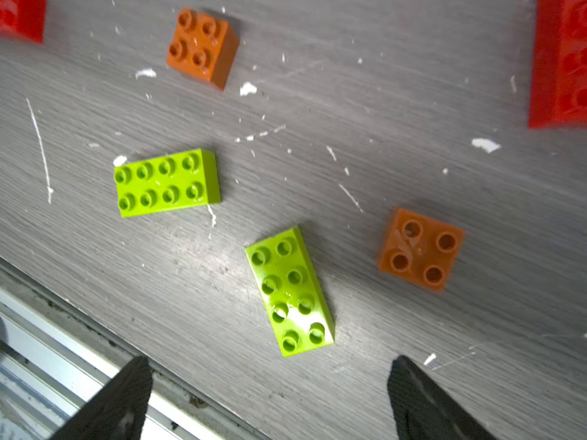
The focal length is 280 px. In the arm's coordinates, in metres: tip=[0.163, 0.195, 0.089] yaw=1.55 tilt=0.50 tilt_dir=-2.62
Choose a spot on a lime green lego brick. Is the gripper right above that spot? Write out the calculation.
Lime green lego brick: at (287, 282)
Going straight down, the gripper lands at: (305, 305)
Gap right in the image ≈ -0.010 m
Gap up in the image ≈ 0.011 m
Image right, in the arm's axes = (cos(yaw), sin(yaw)) = (cos(1.55), sin(1.55)) = (0.021, 1.000)
Image up, in the arm's axes = (-sin(yaw), cos(yaw)) = (-1.000, 0.021)
Move = gap right × image right + gap up × image up = -0.010 × (0.021, 1.000) + 0.011 × (-1.000, 0.021) = (-0.011, -0.010) m
New position = tip + move = (0.163, 0.195) + (-0.011, -0.010) = (0.152, 0.185) m
Distance to move = √((-0.011)² + (-0.010)²) = 0.015 m
Lined up (within 0.02 m)? 0.015 < 0.02, so yes
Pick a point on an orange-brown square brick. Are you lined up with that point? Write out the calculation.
Orange-brown square brick: at (420, 248)
Going straight down, the gripper lands at: (305, 305)
Gap right in the image ≈ 0.056 m
Gap up in the image ≈ 0.031 m
Image right, in the arm's axes = (cos(yaw), sin(yaw)) = (cos(1.55), sin(1.55)) = (0.021, 1.000)
Image up, in the arm's axes = (-sin(yaw), cos(yaw)) = (-1.000, 0.021)
Move = gap right × image right + gap up × image up = 0.056 × (0.021, 1.000) + 0.031 × (-1.000, 0.021) = (-0.030, 0.057) m
New position = tip + move = (0.163, 0.195) + (-0.030, 0.057) = (0.133, 0.252) m
Distance to move = √((-0.030)² + 0.057²) = 0.064 m
Lined up (within 0.02 m)? 0.064 ≥ 0.02, so no
